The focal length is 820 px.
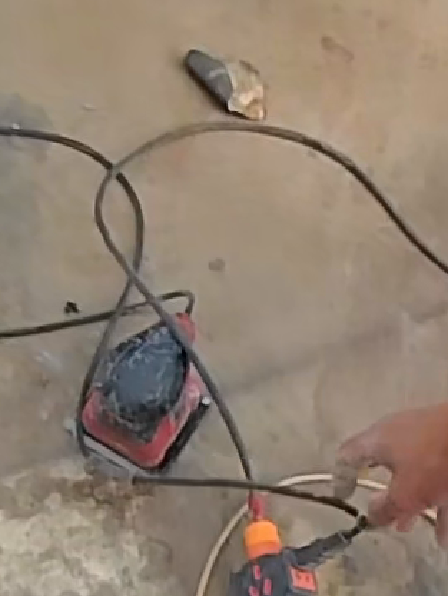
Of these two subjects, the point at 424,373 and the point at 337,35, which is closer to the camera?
the point at 424,373

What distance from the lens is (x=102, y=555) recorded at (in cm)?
74.5

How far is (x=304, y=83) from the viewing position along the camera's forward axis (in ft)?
3.283

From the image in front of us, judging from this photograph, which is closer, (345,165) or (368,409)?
(368,409)

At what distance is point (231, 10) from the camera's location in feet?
3.489

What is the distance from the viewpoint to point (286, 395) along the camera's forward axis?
0.829 meters

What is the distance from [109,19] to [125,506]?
0.598 metres

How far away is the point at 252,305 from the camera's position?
876 millimetres

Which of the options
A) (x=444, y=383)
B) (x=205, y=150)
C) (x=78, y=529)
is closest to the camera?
(x=78, y=529)

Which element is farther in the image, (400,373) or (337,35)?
(337,35)

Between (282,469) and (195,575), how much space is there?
134 mm

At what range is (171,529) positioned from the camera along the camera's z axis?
0.767 meters

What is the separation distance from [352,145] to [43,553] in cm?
56.3

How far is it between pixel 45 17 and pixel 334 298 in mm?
492

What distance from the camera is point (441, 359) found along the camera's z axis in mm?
860

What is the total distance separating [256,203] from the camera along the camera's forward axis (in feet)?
3.074

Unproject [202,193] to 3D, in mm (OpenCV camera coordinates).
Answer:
(-26, -114, 938)

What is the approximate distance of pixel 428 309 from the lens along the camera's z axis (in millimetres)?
896

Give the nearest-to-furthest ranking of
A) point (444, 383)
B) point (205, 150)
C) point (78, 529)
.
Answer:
1. point (78, 529)
2. point (444, 383)
3. point (205, 150)

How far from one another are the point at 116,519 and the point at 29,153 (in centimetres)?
43.1

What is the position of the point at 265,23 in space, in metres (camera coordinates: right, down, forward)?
(0.046, -0.326, 1.041)

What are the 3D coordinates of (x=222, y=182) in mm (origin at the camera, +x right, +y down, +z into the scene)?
(-4, -128, 948)

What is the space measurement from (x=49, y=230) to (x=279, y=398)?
0.311 meters
